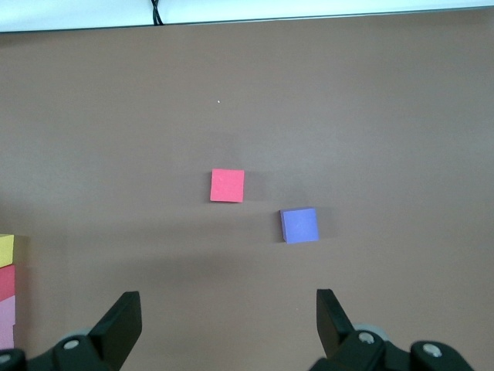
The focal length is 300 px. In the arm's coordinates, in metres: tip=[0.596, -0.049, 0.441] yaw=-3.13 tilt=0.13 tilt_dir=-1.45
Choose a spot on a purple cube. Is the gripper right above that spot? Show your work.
Purple cube: at (299, 224)
Where the gripper would land: (245, 219)
Gap right in the image ≈ 0.101 m
Gap up in the image ≈ -0.006 m
Image right, in the arm's axes = (cos(yaw), sin(yaw)) = (cos(-3.13), sin(-3.13)) = (-1.000, -0.012)
Image up, in the arm's axes = (-sin(yaw), cos(yaw)) = (0.012, -1.000)
Move = gap right · image right + gap up · image up = 0.101 · (-1.000, -0.012) + (-0.006) · (0.012, -1.000) = (-0.101, 0.005) m
New position = tip + move = (0.596, -0.049) + (-0.101, 0.005) = (0.495, -0.044) m
Distance to move = √((-0.101)² + 0.005²) = 0.101 m
Lined up (within 0.02 m)? 0.101 ≥ 0.02, so no
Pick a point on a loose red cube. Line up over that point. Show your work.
Loose red cube: at (226, 186)
Where the gripper would land: (245, 219)
Gap right in the image ≈ -0.032 m
Gap up in the image ≈ 0.066 m
Image right, in the arm's axes = (cos(yaw), sin(yaw)) = (cos(-3.13), sin(-3.13)) = (-1.000, -0.012)
Image up, in the arm's axes = (-sin(yaw), cos(yaw)) = (0.012, -1.000)
Move = gap right · image right + gap up · image up = -0.032 · (-1.000, -0.012) + 0.066 · (0.012, -1.000) = (0.033, -0.066) m
New position = tip + move = (0.596, -0.049) + (0.033, -0.066) = (0.629, -0.115) m
Distance to move = √(0.033² + (-0.066)²) = 0.074 m
Lined up to begin with (within 0.02 m)? 0.074 ≥ 0.02, so no
